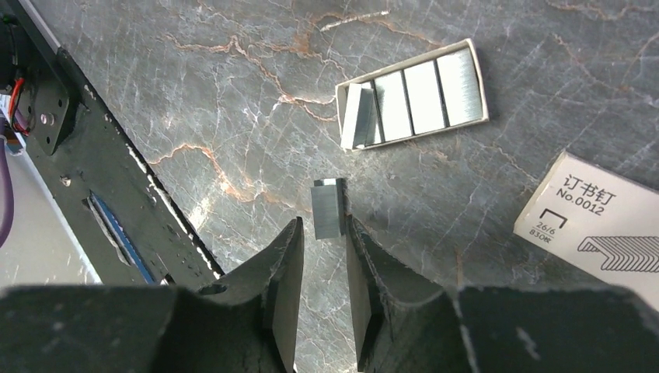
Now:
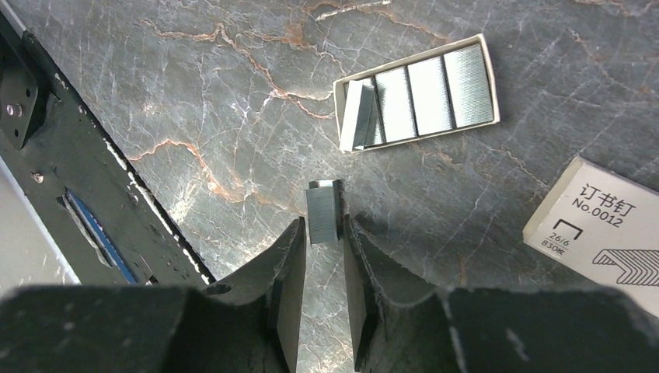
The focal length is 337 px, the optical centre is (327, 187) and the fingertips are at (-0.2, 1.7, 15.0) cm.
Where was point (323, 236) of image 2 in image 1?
[327, 232]
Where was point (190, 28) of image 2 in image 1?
[207, 40]
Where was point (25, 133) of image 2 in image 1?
[56, 140]
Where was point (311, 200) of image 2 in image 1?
[316, 198]
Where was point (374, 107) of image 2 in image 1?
[374, 108]
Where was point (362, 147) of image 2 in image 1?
[362, 146]
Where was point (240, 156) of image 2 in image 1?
[251, 158]
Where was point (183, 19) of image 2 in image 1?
[201, 33]
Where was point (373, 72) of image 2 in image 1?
[372, 76]
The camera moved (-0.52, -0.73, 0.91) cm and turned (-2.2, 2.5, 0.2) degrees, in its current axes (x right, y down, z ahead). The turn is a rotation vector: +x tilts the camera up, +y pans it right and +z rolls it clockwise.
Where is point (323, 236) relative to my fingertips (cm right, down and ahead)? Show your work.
Match in image 1: (327, 232)
Lens distortion: small
With the camera's turn undone = (327, 232) rotated by (2.2, -2.5, -0.2) degrees = (312, 219)
Parallax in y = 219 - 236 = -17 px
Pixels from centre = 219 - 187 = 32 px
Depth = (focal length * move down - pixels from centre * move ahead) / parallax = (337 * (-0.73) - 32 * 0.91) / (-17) = (-246.01 - 29.12) / (-17) = -275.13 / (-17) = 16.2 cm
Right of the camera = (x - centre x) * depth / focal length = (323 - 327) * 16.2 / 337 = -0.2 cm
Down from the camera = (y - centre y) * depth / focal length = (236 - 187) * 16.2 / 337 = 2.4 cm
From the fingertips = (right, down, depth) - fingertips = (-0.2, 2.4, 16.2) - (-0.2, 1.7, 15.0) = (0.0, 0.7, 1.2) cm
If I closed now, would that point be between the fingertips? maybe
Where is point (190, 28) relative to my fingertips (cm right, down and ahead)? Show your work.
Match in image 1: (207, 40)
Lens distortion: small
With the camera's turn undone = (207, 40) rotated by (2.2, -2.5, -0.2) degrees = (187, 22)
Parallax in y = 22 - 28 = -6 px, too small to triangulate
Depth by eye ~ 18.0 cm
Right of the camera = (x - centre x) * depth / focal length = (190 - 327) * 18.0 / 337 = -7.3 cm
Down from the camera = (y - centre y) * depth / focal length = (28 - 187) * 18.0 / 337 = -8.5 cm
From the fingertips = (right, down, depth) - fingertips = (-7.3, -8.5, 18.0) - (-0.2, 1.7, 15.0) = (-7.1, -10.2, 3.0) cm
If I closed now, would that point be between the fingertips? no
